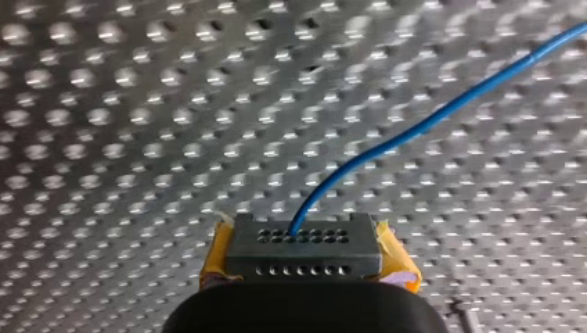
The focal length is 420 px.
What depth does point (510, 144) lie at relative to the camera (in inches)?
8.02

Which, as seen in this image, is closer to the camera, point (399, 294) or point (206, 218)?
point (399, 294)

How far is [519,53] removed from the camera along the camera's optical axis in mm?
174

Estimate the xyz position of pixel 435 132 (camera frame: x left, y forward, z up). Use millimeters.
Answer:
(-67, 200, 22)

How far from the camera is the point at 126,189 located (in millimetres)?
227

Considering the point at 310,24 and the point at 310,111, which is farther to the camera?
the point at 310,111

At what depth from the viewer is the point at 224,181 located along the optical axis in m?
0.222

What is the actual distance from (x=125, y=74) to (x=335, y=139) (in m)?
0.100

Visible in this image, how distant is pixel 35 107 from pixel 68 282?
14.2 cm

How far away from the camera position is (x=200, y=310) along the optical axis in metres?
0.076

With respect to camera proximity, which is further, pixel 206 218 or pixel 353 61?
pixel 206 218

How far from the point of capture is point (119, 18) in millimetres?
168

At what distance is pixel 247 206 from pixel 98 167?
0.262ft

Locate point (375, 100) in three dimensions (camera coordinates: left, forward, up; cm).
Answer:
(-3.7, 18.9, 3.5)

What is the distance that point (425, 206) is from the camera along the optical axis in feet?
0.763

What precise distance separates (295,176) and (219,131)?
4.6 centimetres

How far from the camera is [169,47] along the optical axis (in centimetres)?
17.5

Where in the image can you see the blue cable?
(416, 131)
